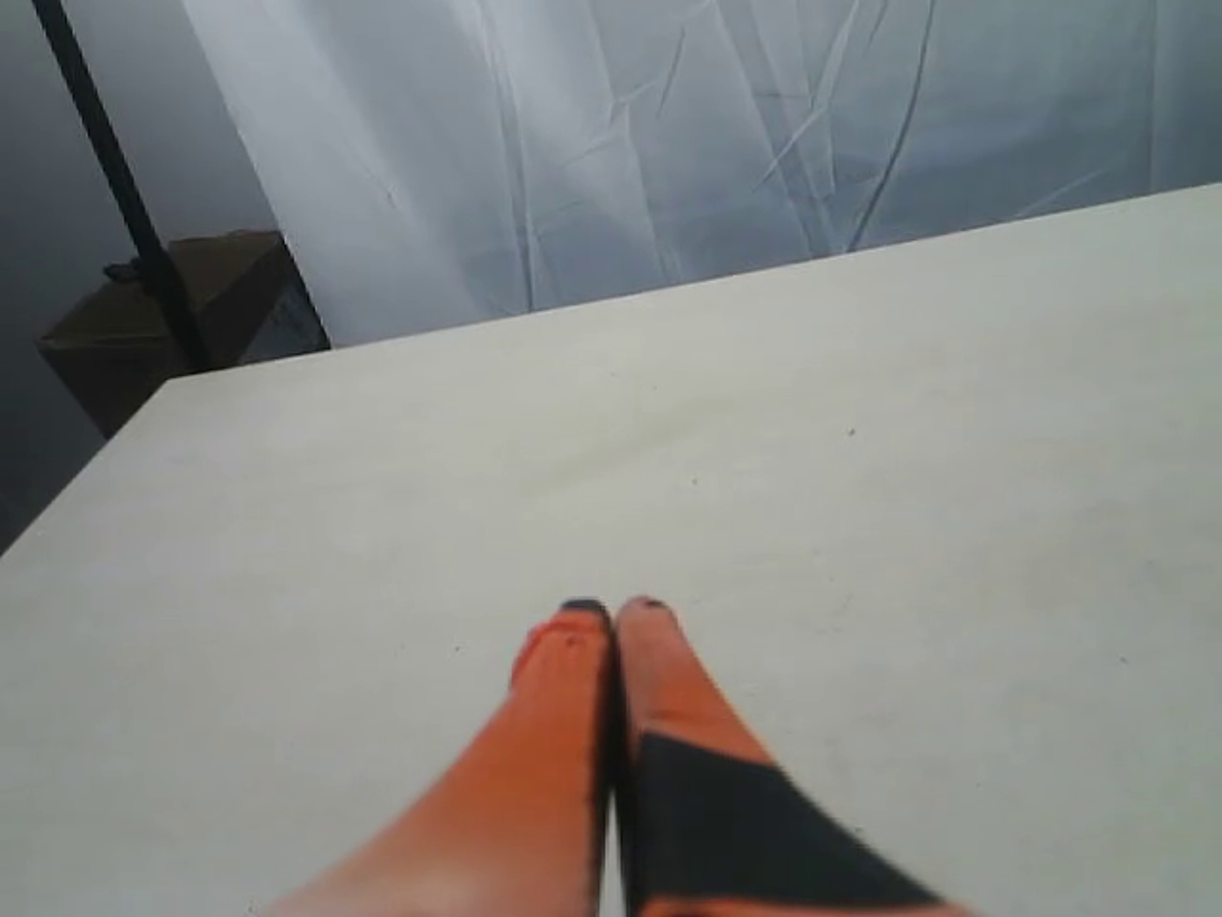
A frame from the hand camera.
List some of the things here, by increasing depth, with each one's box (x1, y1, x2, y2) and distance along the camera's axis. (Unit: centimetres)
- white plastic sheet: [183, 0, 1222, 344], 77.8 cm
- black metal pole: [32, 0, 214, 371], 83.2 cm
- brown cardboard box: [38, 231, 330, 437], 93.2 cm

